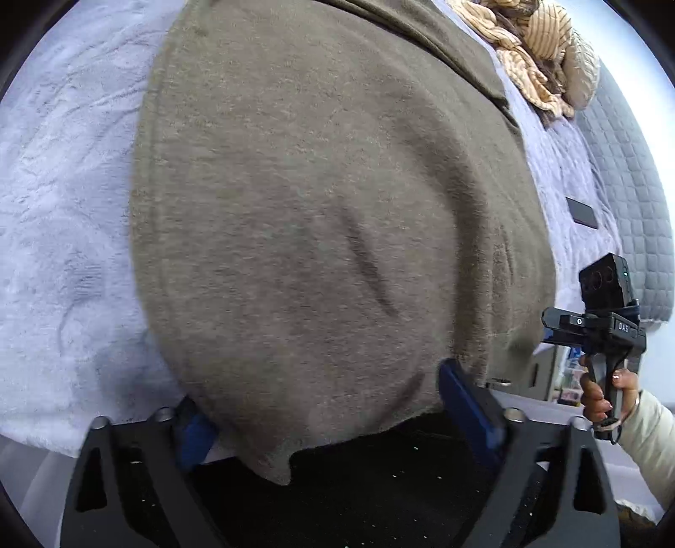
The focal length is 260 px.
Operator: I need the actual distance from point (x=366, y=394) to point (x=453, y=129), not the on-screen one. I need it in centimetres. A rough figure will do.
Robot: 18 cm
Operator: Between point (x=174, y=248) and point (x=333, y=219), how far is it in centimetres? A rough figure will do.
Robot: 6 cm
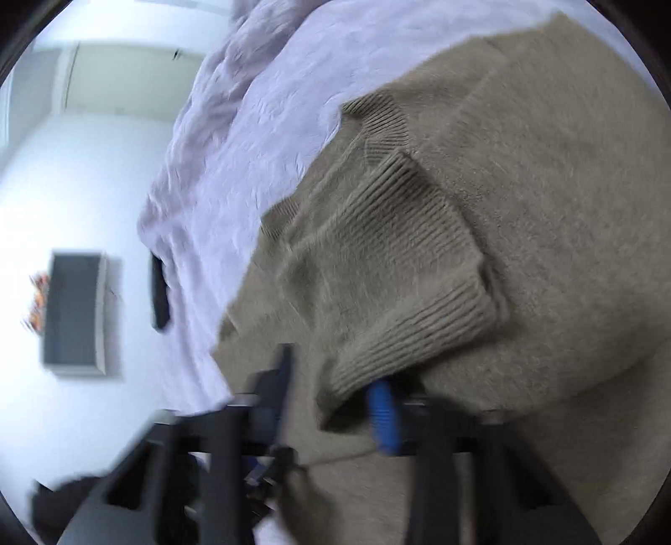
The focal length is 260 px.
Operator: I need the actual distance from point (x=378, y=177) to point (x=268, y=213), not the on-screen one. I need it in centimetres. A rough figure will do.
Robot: 11 cm
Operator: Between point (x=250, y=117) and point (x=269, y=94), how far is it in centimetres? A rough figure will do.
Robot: 5 cm
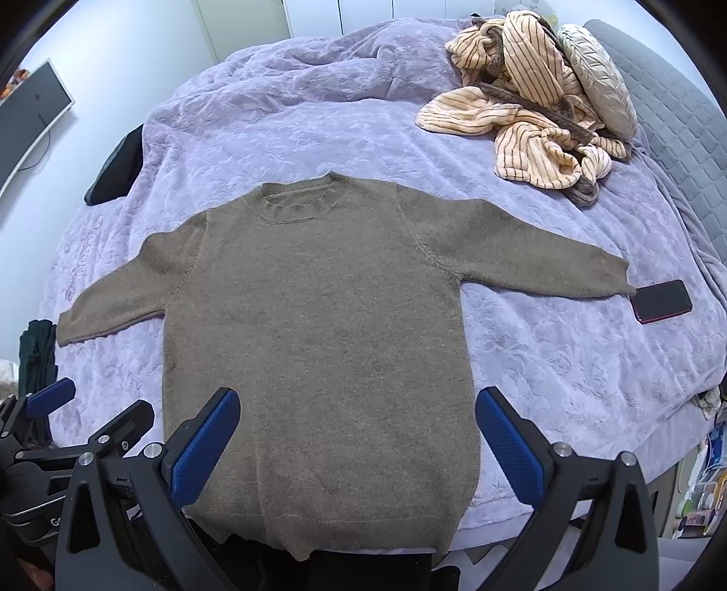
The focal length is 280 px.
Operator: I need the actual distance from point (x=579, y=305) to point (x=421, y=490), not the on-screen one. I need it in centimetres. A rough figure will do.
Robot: 35 cm
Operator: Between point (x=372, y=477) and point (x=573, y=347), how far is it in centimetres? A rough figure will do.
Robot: 32 cm
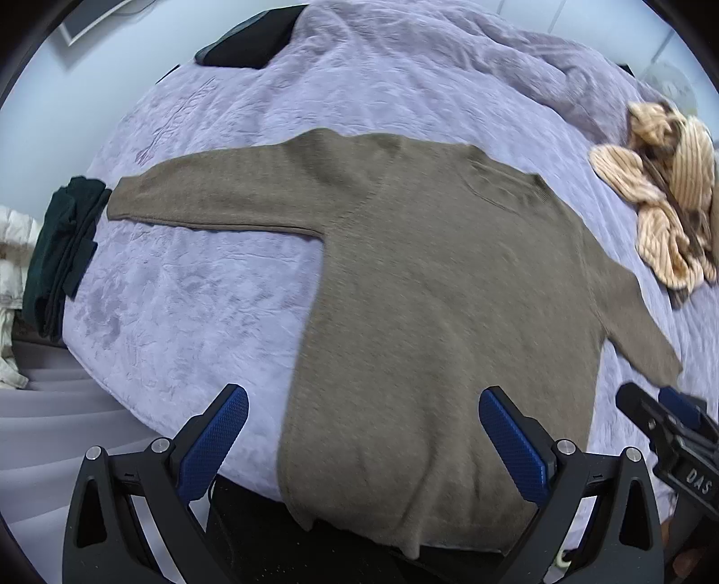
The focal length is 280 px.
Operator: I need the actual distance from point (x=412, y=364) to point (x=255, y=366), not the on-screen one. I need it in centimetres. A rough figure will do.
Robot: 16 cm
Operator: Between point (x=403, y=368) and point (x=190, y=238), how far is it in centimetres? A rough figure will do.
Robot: 30 cm
